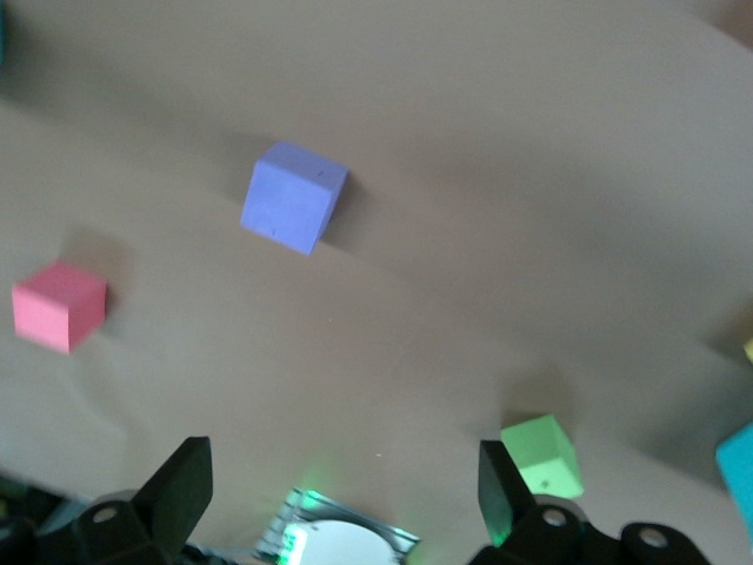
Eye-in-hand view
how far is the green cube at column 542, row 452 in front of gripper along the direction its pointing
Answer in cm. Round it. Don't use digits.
Twenty-eight centimetres

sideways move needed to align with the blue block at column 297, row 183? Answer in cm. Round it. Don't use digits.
Five centimetres left

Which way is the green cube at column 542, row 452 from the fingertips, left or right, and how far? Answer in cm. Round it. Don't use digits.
Eighteen centimetres right

